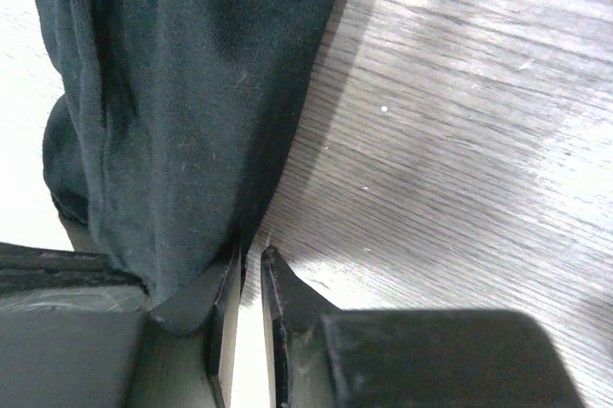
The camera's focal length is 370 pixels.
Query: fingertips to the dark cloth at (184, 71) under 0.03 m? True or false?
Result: false
